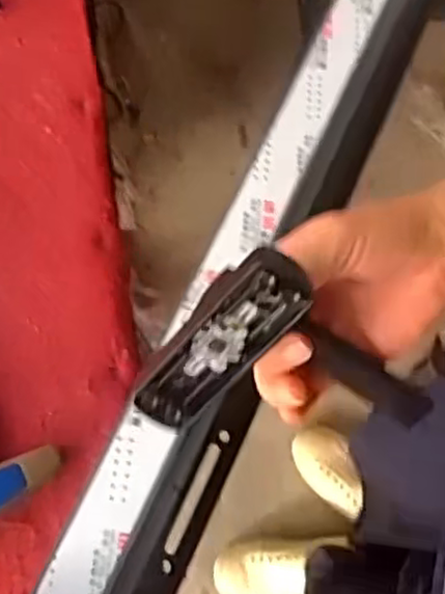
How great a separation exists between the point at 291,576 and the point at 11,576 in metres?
0.789

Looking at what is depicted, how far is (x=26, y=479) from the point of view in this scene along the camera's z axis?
0.452 metres

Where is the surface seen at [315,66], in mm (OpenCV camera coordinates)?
(66, -164, 484)

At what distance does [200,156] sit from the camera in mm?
1450

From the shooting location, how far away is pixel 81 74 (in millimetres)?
543

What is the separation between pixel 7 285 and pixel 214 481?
194 millimetres

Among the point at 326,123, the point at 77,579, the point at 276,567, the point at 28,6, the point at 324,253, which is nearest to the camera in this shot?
the point at 324,253

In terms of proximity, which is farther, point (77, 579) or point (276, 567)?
point (276, 567)

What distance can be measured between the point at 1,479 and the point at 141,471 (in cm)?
9.7

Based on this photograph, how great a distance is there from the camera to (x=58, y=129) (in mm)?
529

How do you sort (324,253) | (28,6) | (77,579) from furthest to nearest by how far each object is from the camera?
1. (28,6)
2. (77,579)
3. (324,253)

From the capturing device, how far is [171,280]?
4.453ft

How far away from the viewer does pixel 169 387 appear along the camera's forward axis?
33.0 cm

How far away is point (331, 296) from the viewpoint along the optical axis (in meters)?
0.369

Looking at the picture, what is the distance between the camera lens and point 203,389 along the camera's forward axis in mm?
330

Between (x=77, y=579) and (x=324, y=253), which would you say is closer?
(x=324, y=253)

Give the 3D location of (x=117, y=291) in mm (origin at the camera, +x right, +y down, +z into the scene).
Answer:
(-77, -6, 512)

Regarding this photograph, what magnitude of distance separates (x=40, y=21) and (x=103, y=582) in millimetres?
414

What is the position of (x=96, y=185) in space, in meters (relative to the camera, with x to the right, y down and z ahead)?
(-0.096, -0.086, 0.525)

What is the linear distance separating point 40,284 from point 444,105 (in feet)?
3.986

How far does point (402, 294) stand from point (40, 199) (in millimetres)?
280

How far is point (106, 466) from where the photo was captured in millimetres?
411
